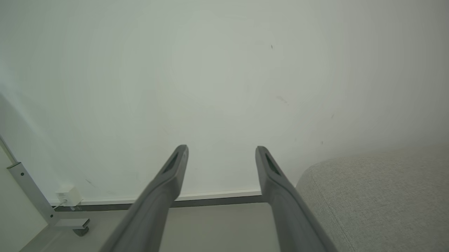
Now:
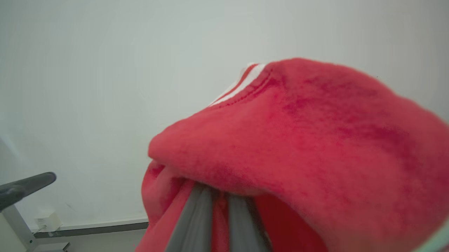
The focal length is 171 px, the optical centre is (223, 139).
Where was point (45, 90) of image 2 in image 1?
[53, 53]
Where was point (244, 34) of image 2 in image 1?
out of view
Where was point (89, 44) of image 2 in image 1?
out of view
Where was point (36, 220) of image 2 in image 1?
[57, 194]
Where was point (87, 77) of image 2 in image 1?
[98, 35]
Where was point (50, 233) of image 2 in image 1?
[72, 208]
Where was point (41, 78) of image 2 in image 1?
[48, 40]
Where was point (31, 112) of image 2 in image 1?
[41, 79]
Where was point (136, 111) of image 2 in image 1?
[155, 78]
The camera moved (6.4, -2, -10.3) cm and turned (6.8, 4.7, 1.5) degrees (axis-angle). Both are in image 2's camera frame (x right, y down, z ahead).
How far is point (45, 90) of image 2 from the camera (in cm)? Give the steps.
Same point in image 1: (53, 53)
Lens distortion: too large to triangulate
Estimated depth ≈ 65.2 cm
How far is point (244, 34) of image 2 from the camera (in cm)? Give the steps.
Same point in image 1: out of view, so can't triangulate
Estimated depth ≈ 58.3 cm
